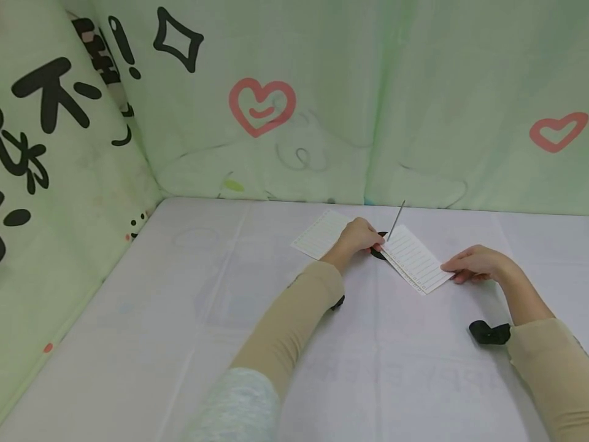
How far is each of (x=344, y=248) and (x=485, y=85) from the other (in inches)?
14.08

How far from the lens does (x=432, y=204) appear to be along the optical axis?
0.628 metres

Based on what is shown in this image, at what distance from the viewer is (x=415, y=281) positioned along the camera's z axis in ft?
1.649

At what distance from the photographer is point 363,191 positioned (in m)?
0.628

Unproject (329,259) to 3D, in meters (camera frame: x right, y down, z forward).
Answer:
(0.052, 0.064, 0.440)

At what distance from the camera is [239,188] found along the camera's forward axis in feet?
2.181

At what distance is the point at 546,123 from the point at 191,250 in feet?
2.239

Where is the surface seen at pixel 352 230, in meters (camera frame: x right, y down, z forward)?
(0.100, 0.017, 0.505)

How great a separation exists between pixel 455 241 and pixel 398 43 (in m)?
0.387

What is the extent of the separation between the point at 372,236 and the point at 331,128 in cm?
23.2

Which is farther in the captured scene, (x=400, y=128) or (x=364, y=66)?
(x=400, y=128)

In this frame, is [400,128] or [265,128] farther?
[265,128]

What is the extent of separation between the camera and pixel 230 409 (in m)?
0.249

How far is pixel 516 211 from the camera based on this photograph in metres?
0.609

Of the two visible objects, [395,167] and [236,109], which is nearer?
[236,109]

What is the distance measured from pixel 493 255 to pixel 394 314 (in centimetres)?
18.4

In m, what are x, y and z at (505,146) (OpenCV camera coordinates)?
(0.381, -0.149, 0.507)

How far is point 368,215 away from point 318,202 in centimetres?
11.6

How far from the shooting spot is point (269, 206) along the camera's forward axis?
2.213 ft

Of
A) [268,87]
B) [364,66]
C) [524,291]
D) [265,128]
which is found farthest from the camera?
[265,128]

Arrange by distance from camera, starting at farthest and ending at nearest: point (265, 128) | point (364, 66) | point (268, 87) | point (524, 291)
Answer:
point (265, 128), point (268, 87), point (364, 66), point (524, 291)

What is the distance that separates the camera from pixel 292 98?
528mm

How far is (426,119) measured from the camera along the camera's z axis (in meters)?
0.492
